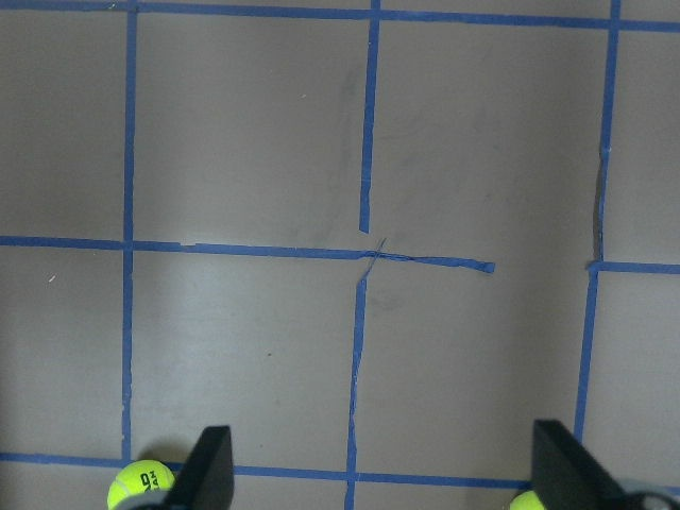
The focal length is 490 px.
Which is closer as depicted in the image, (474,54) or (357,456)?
(474,54)

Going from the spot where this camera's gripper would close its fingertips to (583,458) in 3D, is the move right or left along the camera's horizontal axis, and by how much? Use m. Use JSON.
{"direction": "right", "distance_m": 0.047}

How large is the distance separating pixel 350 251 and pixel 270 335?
0.396 feet

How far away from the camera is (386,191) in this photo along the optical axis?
50.0 cm

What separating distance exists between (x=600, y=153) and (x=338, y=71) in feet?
0.900

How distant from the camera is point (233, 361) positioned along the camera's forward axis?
516 mm

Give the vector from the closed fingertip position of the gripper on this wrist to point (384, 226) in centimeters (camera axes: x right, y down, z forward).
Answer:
(3.1, -8.8, 34.2)

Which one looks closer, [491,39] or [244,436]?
[491,39]

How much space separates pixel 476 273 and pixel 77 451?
0.464m

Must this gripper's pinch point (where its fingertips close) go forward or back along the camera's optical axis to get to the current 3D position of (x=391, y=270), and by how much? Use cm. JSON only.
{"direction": "forward", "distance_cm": 34.5}

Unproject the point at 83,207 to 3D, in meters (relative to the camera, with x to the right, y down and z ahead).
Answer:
(-0.266, -0.051, 0.509)

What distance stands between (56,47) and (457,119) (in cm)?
41.1

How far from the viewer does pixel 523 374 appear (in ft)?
1.673

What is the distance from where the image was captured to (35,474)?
530 millimetres

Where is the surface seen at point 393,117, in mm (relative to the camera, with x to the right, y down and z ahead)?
(52, -140, 494)

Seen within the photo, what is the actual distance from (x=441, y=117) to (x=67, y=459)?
0.534 metres

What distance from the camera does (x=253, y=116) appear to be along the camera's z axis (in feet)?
1.632

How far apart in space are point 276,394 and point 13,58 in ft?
1.436

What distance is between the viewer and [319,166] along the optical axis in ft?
1.639

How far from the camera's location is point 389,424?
1.697 ft

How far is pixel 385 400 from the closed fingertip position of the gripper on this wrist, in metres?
0.368

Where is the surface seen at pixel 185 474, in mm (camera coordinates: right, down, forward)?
(-37, 52, 117)

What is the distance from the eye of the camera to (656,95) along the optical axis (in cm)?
48.5

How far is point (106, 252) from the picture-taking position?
1.677 ft

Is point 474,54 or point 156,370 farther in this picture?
point 156,370
